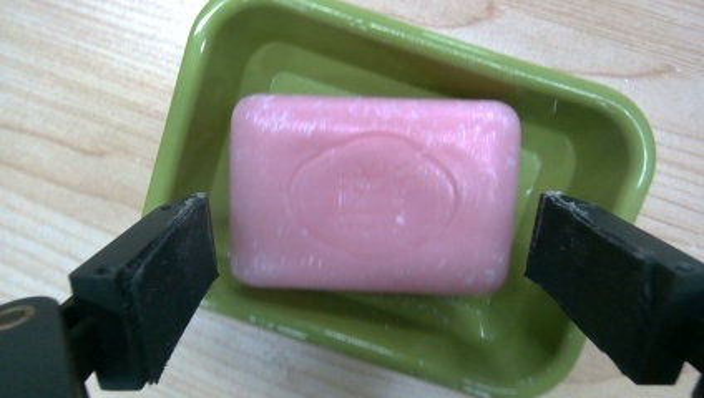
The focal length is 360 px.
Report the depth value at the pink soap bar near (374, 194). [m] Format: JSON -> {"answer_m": 0.088}
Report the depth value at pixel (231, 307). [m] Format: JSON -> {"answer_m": 0.098}
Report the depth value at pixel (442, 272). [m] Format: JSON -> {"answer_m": 0.090}
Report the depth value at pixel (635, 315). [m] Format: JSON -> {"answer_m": 0.064}
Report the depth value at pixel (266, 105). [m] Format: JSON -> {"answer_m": 0.088}
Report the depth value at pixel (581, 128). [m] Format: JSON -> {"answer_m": 0.101}
